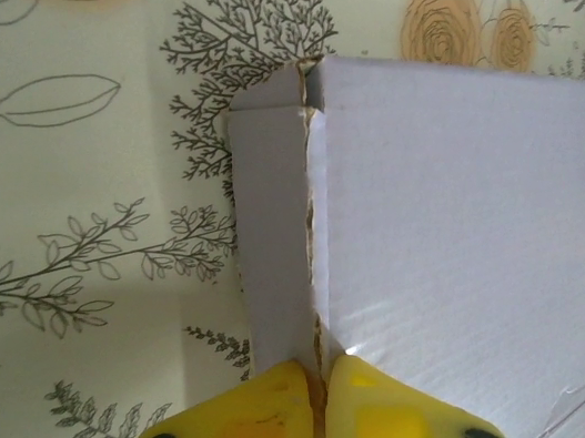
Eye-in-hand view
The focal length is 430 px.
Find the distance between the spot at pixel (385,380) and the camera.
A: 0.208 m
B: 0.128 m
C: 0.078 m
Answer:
C
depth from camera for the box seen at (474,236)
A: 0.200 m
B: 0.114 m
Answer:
B
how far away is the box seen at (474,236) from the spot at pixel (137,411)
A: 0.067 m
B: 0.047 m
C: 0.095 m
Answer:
C
